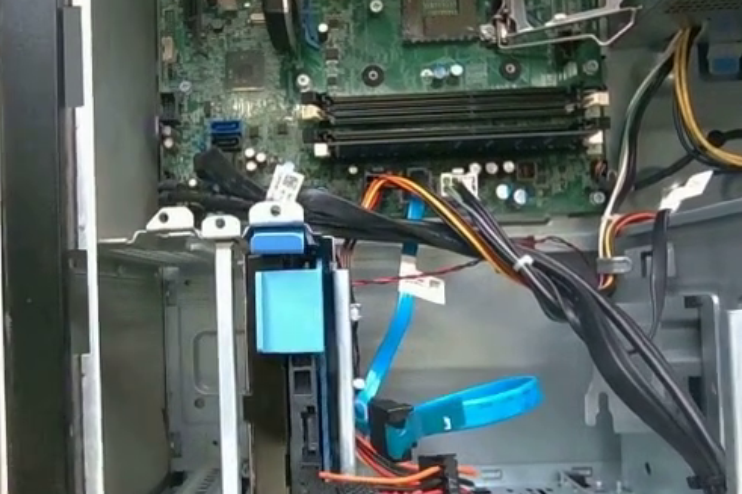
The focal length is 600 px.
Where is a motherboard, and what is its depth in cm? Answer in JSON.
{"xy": [328, 47], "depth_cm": 33.2}
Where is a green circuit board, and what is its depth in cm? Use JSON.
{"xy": [224, 73], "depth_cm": 33.5}
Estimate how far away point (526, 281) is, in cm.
26.7
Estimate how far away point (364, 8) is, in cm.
33.2
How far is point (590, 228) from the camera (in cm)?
32.7
